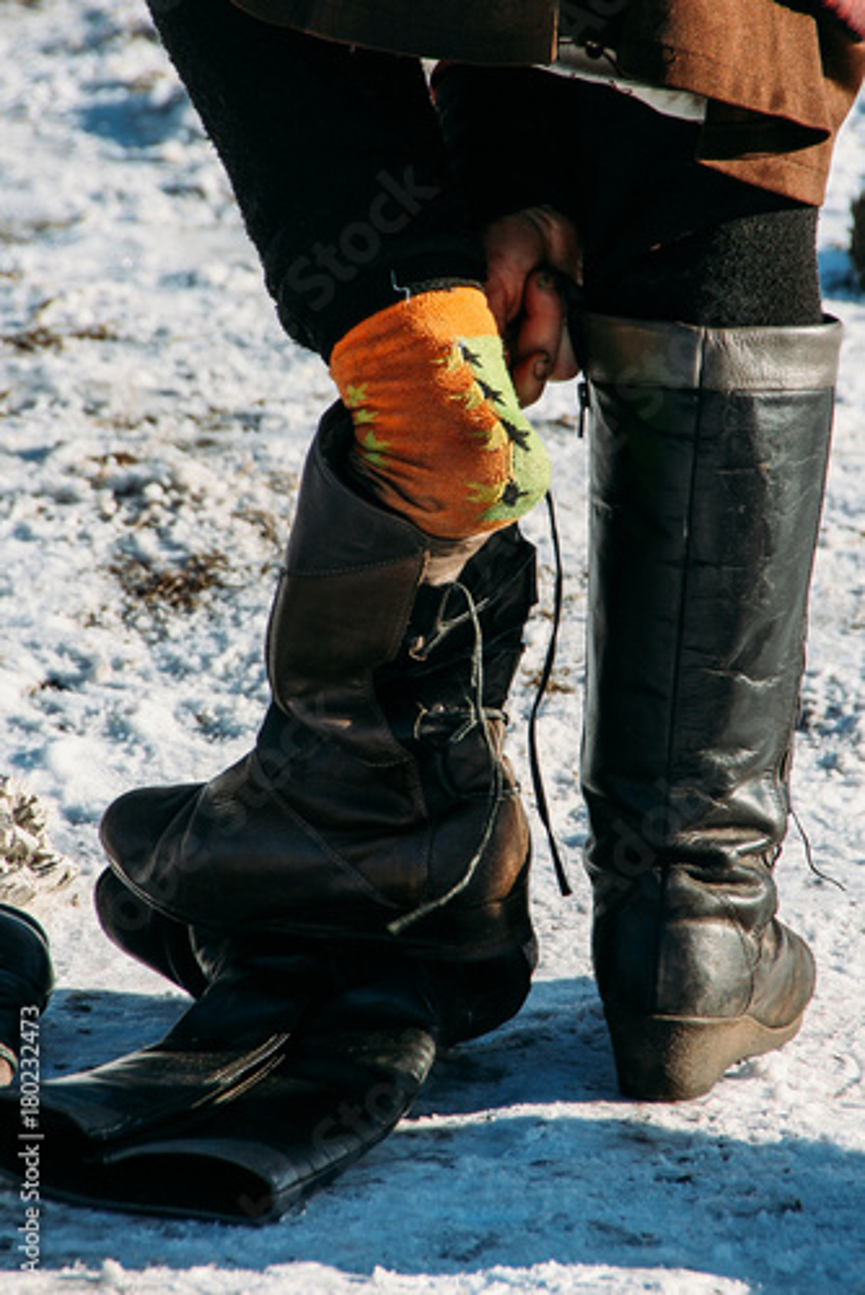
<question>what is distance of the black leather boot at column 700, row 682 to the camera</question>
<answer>~114.1cm.</answer>
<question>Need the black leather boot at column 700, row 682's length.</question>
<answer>~38.0cm.</answer>
